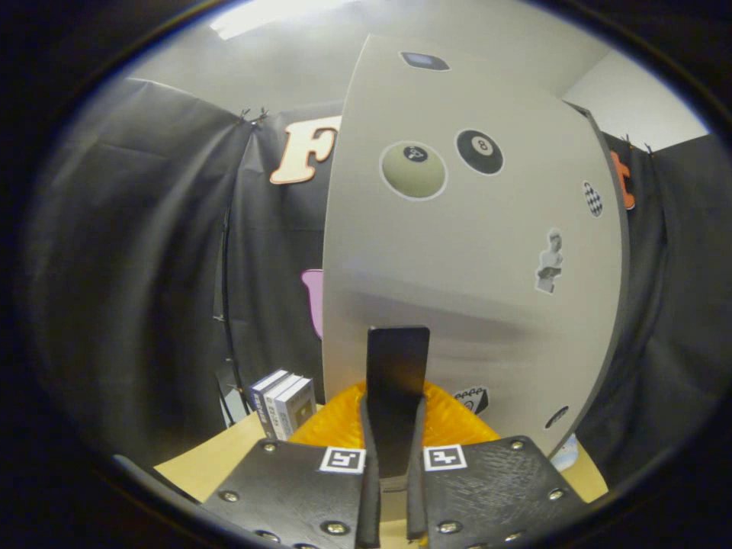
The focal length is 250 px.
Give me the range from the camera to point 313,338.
~77.9 cm.
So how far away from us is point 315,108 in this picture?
~73.9 cm.
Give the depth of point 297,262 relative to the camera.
~77.5 cm.
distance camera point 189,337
~70.9 cm.
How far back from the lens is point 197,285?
~75.5 cm.
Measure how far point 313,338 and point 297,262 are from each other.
~28.5 cm.
